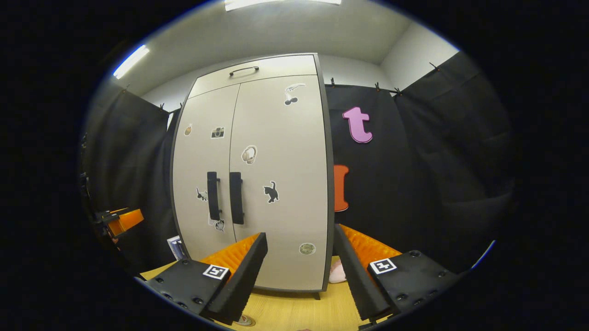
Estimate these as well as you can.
closest to lens, the spot at (334, 74) or the spot at (238, 105):
the spot at (238, 105)
the spot at (294, 106)/the spot at (355, 74) farther from lens:
the spot at (355, 74)
Euclidean distance the spot at (337, 185) to the spot at (289, 105):
0.561 m
direct distance the spot at (294, 106)–the spot at (353, 63):
1.654 m
the spot at (337, 185) z-depth:
0.767 m
3D dist the spot at (334, 74) to the spot at (355, 74):
0.260 m
